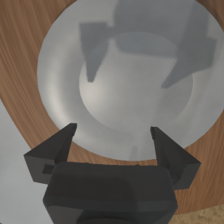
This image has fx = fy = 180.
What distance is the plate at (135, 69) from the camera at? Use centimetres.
Approximately 20.6 cm.
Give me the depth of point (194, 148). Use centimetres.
Close to 28.6 cm.
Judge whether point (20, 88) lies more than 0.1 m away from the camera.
Yes.
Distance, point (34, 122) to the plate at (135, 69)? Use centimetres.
Somewhere around 18.4 cm.
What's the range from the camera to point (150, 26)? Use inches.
It's 6.8 in away.
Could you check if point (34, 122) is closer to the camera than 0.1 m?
No.
